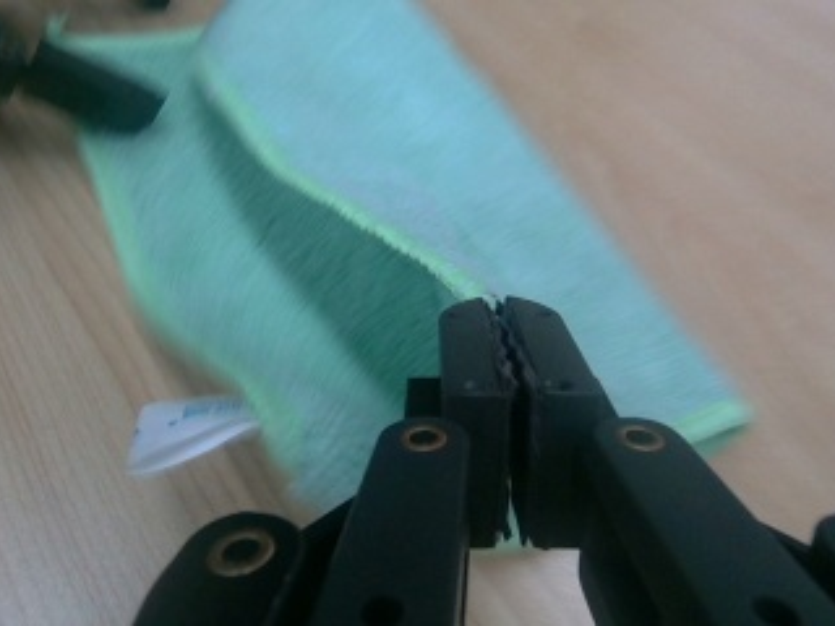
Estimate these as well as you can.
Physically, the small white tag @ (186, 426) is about 1.3 inches in length.
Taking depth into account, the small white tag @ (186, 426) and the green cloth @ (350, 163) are 4.2 inches apart.
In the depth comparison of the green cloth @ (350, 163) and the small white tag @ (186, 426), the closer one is the small white tag.
